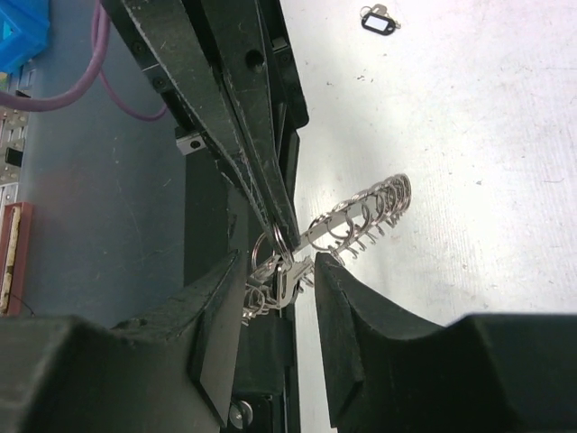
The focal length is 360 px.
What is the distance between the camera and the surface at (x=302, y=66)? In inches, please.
The depth is 19.7 inches.
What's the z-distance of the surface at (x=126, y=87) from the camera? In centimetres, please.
The depth is 61.5 centimetres.
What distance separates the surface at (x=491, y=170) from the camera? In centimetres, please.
Roughly 38.7 centimetres.
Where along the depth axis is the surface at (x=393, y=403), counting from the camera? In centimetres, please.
Around 5.6 centimetres.
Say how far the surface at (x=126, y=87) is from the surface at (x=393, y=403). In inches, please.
About 26.8 inches apart.
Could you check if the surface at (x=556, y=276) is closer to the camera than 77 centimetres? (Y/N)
Y
